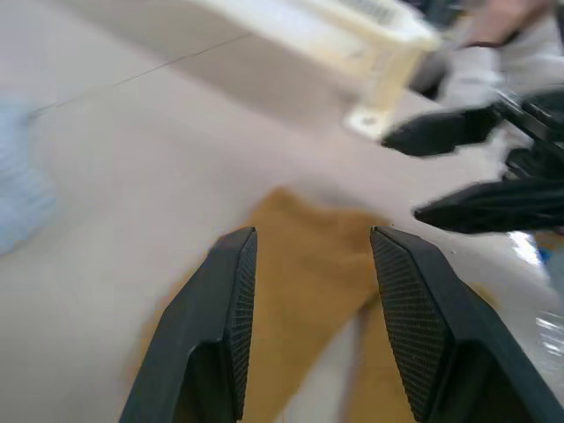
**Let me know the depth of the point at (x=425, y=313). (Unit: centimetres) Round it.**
approx. 7 centimetres

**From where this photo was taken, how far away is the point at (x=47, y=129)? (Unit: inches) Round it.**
approx. 8 inches

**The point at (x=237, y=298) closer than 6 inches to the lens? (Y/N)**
Y

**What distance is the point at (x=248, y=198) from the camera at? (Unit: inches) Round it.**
approx. 9 inches

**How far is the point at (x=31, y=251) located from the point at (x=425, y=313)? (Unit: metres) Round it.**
approx. 0.17 metres

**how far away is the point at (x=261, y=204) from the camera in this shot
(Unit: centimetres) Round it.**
approx. 23 centimetres

